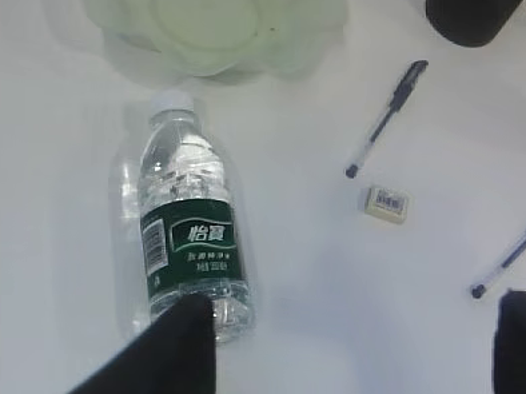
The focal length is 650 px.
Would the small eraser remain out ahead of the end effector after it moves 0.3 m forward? Yes.
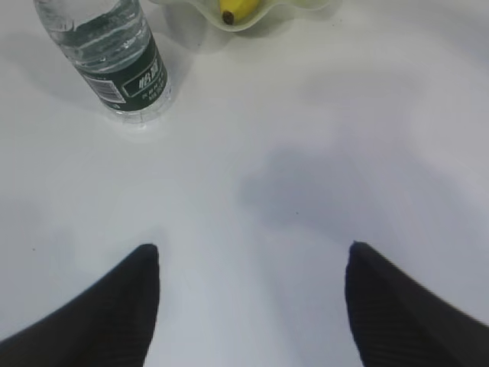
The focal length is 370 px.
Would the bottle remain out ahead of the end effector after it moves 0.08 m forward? Yes.
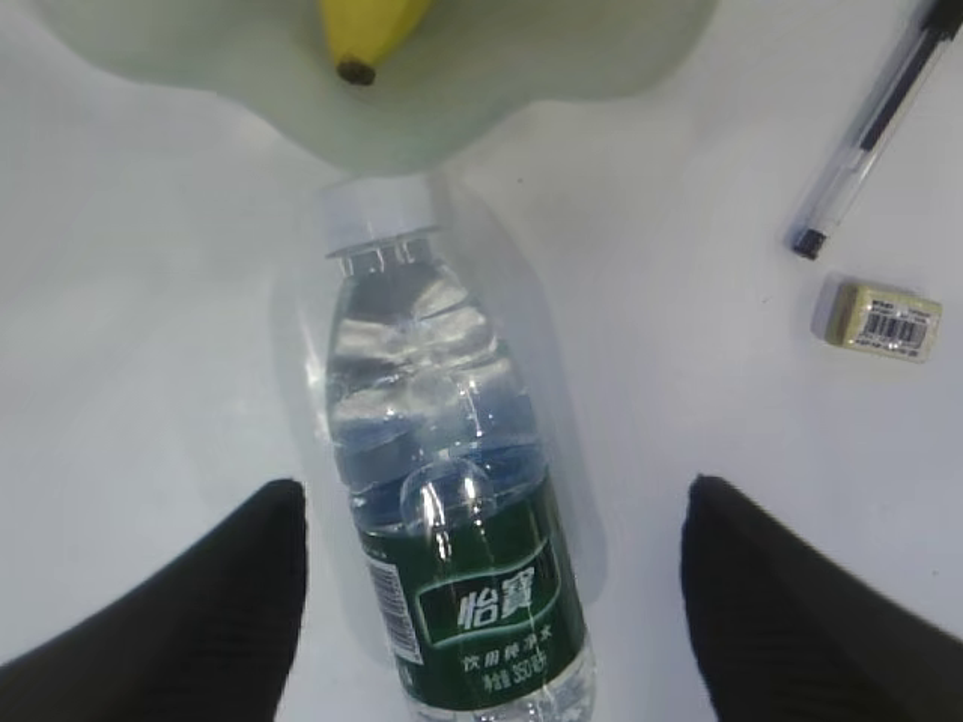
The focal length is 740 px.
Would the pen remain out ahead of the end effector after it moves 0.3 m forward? No.
